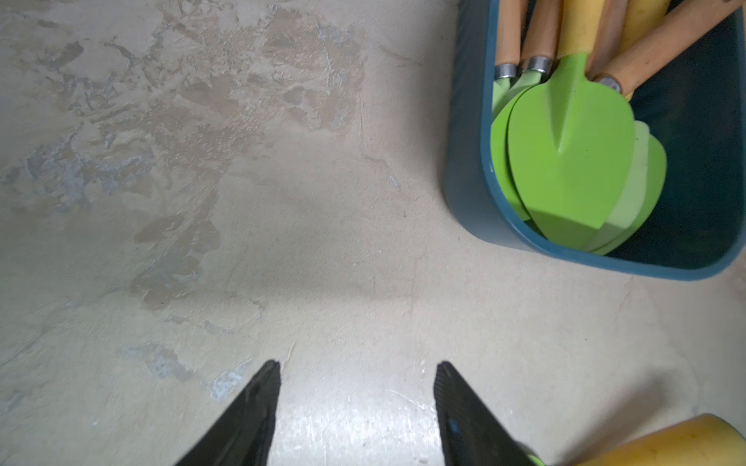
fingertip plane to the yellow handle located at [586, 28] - 13 cm
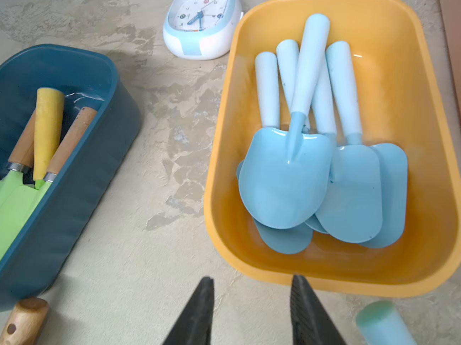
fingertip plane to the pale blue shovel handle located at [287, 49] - 22 cm
